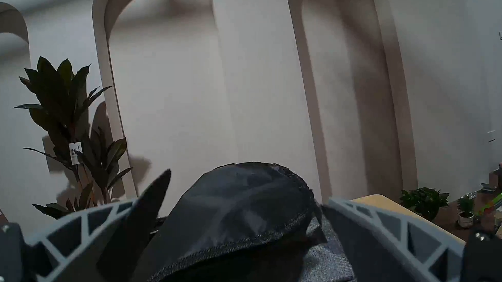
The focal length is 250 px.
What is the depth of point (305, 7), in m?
1.814
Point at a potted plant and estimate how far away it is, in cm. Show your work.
Position in the image: (423, 201)
Endpoints: (401, 195), (440, 207)
Size in pixels = sqrt((440 - 401)^2 + (207 - 195)^2) = 41 px
Actual size ≈ 26.8 cm
Distance = focal length * actual size / size in pixels = 250 * 26.8 / 41 = 163.4 cm
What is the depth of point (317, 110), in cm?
185.7
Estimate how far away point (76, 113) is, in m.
1.385
